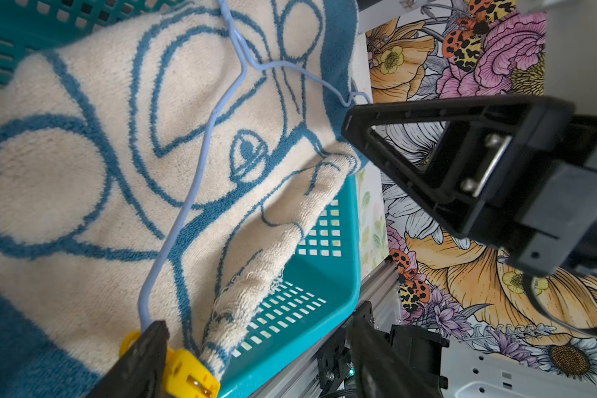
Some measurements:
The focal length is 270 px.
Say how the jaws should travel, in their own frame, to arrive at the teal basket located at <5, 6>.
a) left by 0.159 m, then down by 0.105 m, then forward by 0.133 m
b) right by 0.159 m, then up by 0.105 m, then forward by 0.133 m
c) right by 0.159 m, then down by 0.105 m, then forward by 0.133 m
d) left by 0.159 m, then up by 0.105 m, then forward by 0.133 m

d

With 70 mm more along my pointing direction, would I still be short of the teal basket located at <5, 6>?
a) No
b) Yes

b

